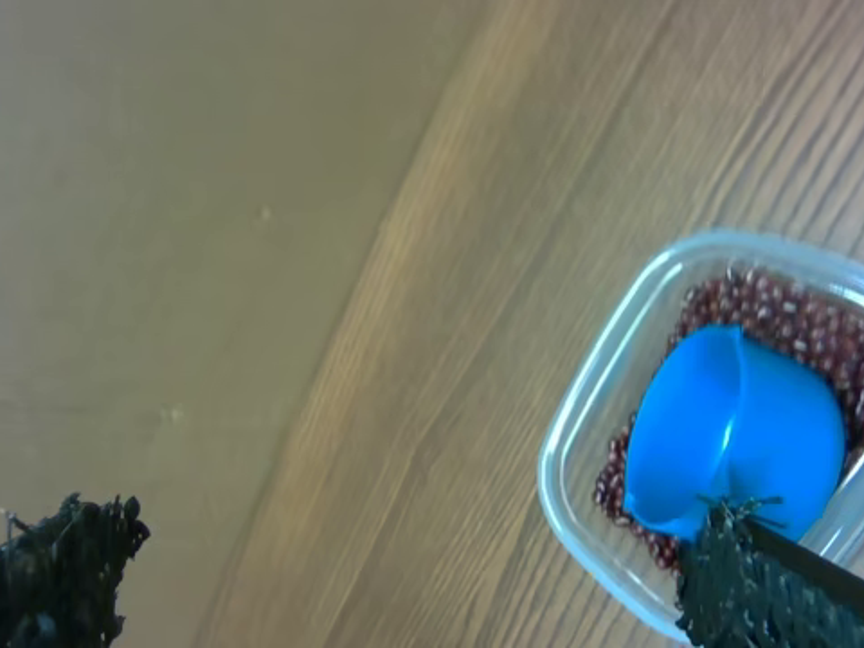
Compute the distance along the gripper's forward axis from the finger tips to the bowl at [609, 384]. Give it in cm. Round it.

Approx. 17 cm

I need to line up with the small blue scoop. How far sideways? Give it in cm. Round it.

Right 11 cm

What's the along-axis gap between the gripper tips and the small blue scoop? Give it in cm. Round it.

Approx. 9 cm

